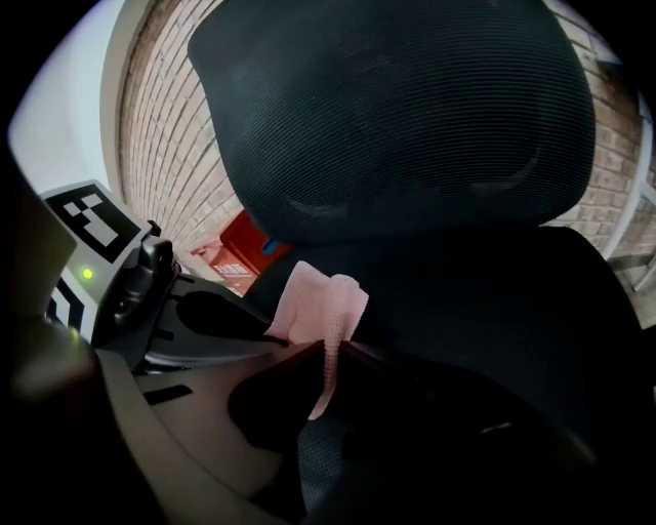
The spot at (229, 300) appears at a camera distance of 0.12 metres.
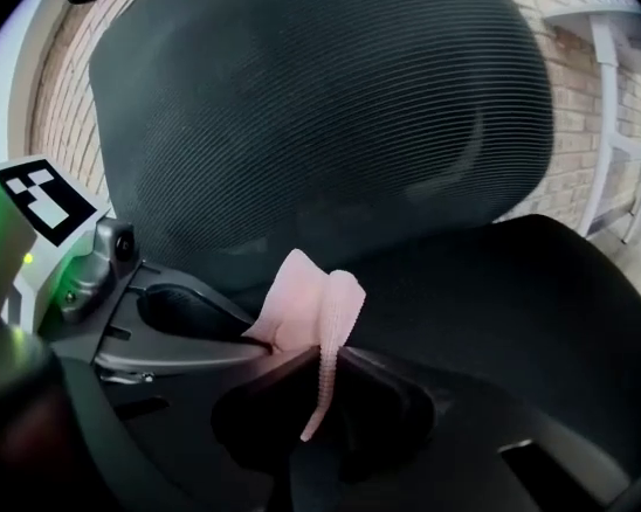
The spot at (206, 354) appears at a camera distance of 0.08 metres.
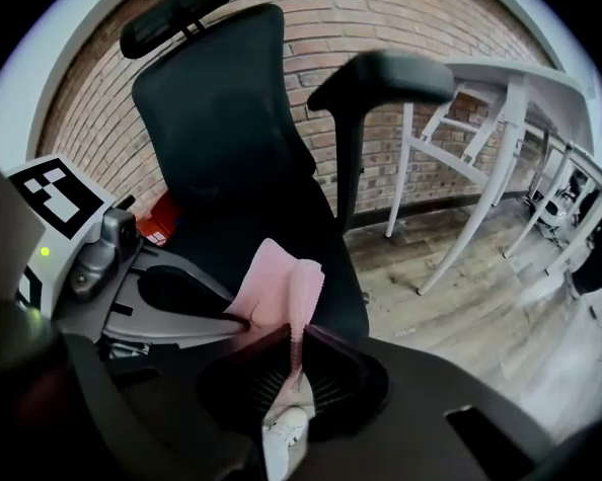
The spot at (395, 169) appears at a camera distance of 0.67 metres.
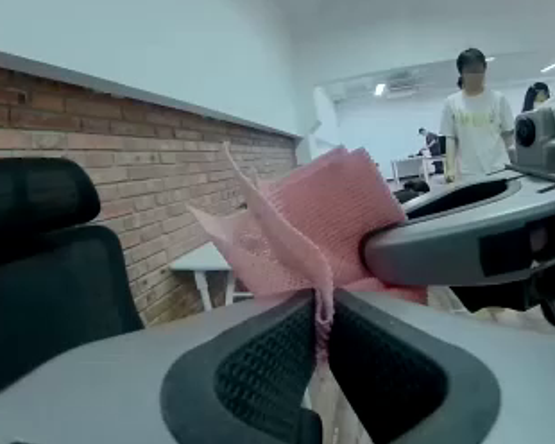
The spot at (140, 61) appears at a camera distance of 0.86 metres.
